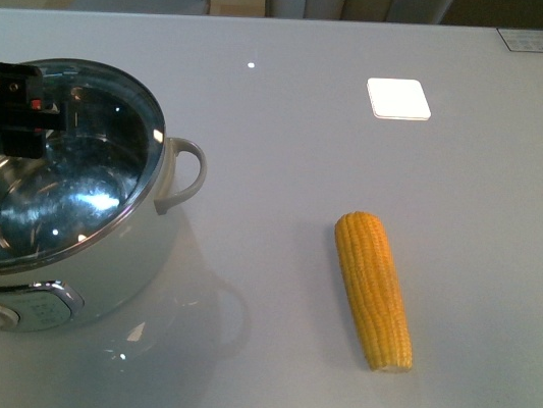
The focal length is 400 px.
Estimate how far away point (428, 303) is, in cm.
41.7
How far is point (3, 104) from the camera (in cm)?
25.1
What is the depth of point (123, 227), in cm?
31.0
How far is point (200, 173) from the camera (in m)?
0.349
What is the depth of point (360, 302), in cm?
37.8
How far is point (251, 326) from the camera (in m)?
0.405
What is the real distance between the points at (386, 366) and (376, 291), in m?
0.065
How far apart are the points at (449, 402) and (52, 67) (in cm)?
76.9
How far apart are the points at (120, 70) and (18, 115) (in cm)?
19.7
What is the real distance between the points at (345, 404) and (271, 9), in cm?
99.1
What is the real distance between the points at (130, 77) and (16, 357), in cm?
28.4
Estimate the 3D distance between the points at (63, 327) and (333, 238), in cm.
27.8
